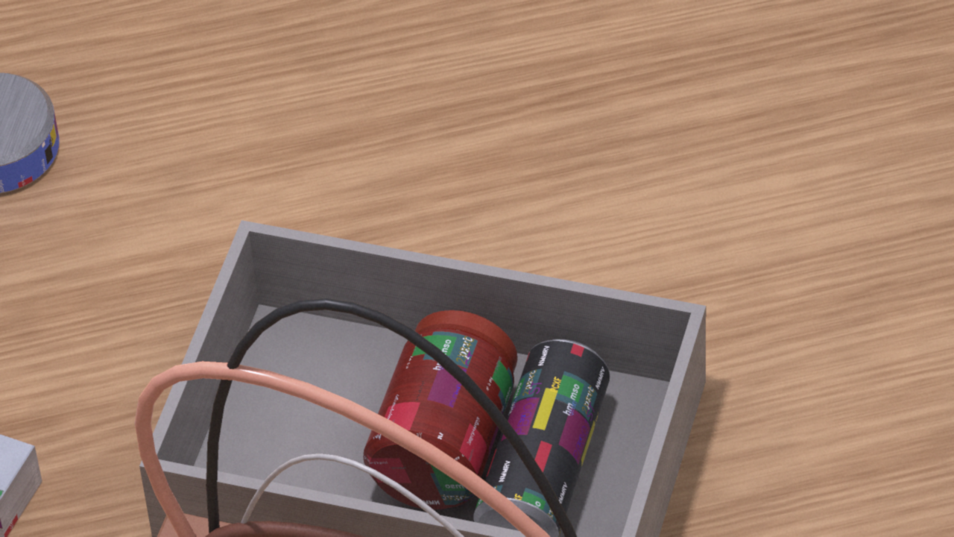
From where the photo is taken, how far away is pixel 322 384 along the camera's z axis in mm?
2424

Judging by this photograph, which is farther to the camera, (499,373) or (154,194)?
(154,194)

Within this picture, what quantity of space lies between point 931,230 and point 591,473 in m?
0.29

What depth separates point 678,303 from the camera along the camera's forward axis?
236.0 cm

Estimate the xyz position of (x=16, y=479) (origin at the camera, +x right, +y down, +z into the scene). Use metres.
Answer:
(-0.281, 0.129, 2.347)

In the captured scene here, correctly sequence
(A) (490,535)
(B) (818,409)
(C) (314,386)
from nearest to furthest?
(C) (314,386), (A) (490,535), (B) (818,409)

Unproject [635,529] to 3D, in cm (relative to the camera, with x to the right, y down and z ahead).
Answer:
(9.3, 15.3, 225.1)

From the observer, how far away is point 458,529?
2.26m

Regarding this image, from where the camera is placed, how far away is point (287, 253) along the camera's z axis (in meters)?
2.42

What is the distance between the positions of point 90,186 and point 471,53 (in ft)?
0.91

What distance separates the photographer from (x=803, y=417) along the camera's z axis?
239.4 centimetres

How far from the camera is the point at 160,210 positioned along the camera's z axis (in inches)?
99.52

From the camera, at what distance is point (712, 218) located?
2504mm

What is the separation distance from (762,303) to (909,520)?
0.631 ft

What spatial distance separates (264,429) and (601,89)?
0.36 metres

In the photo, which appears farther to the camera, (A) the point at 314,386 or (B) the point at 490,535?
(B) the point at 490,535

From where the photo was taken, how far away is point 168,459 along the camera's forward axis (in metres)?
2.33

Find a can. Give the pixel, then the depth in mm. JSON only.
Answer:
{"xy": [548, 429], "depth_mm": 2326}
